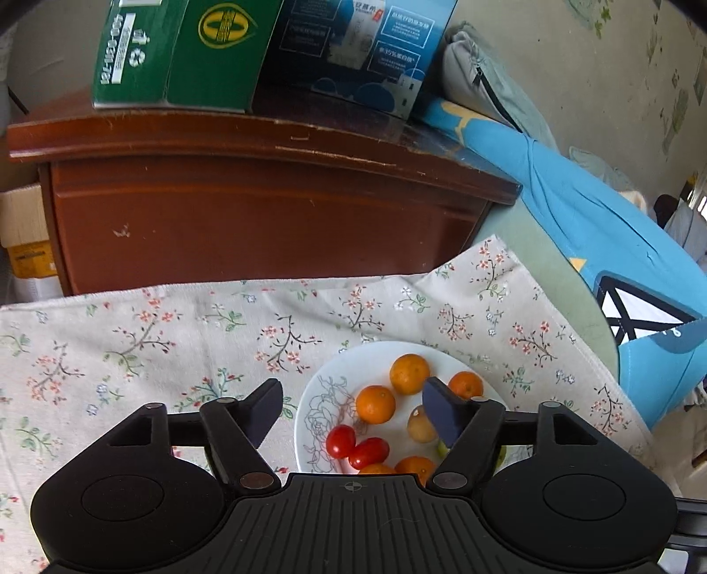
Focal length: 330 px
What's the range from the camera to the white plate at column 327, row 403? 9.3 inches
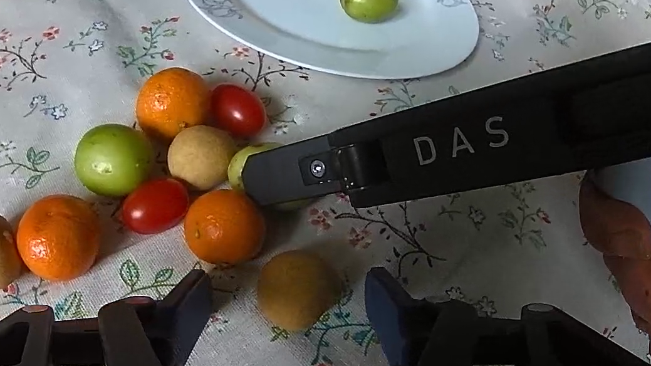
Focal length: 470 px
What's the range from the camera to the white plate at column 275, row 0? 11.1 inches
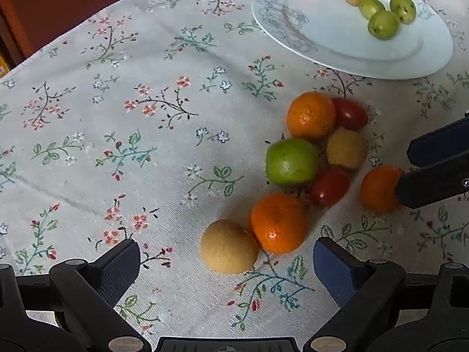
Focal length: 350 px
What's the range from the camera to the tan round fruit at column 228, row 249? 6.5 inches
